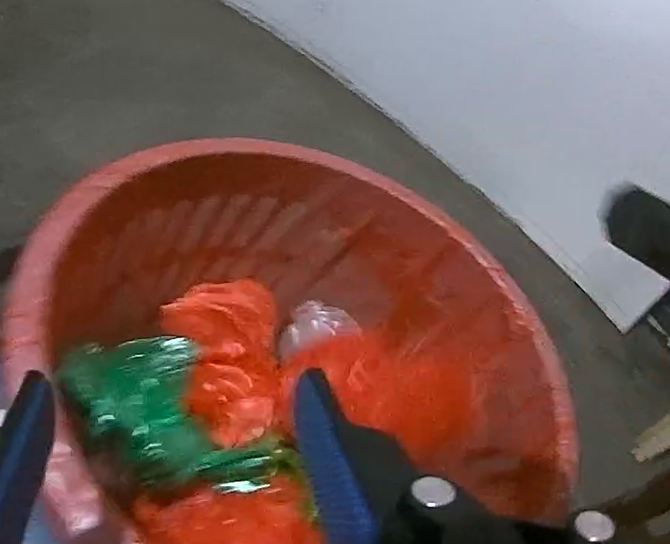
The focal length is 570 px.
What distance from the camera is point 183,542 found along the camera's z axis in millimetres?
229

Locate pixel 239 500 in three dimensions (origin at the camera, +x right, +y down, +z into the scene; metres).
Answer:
(-0.039, 0.105, 0.246)

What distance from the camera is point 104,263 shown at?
26.9cm

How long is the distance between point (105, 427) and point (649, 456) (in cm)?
118.0

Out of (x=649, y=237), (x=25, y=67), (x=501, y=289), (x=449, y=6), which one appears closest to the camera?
(x=649, y=237)

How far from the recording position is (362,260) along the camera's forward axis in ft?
1.229

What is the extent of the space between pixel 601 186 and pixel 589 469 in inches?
23.92

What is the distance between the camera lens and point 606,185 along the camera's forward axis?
1.198m

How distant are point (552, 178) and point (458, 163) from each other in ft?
0.819

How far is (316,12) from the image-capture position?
56.99 inches

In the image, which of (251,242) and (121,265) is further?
(251,242)

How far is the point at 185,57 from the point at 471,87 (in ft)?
2.289

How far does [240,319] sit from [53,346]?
0.144 m

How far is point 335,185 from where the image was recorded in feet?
1.132

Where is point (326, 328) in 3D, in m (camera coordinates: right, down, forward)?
(-0.005, 0.035, 0.361)

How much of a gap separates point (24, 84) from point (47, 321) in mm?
1061

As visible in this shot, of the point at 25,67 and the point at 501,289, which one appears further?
the point at 25,67

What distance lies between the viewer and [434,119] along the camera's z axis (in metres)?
1.392

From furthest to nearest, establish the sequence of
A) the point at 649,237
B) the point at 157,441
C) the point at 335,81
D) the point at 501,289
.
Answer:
1. the point at 335,81
2. the point at 501,289
3. the point at 157,441
4. the point at 649,237

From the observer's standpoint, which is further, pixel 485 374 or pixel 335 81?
pixel 335 81

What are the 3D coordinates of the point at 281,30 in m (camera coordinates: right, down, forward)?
(-0.126, -0.688, 1.538)

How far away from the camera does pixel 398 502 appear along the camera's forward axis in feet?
0.274

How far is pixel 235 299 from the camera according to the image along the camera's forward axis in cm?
34.9
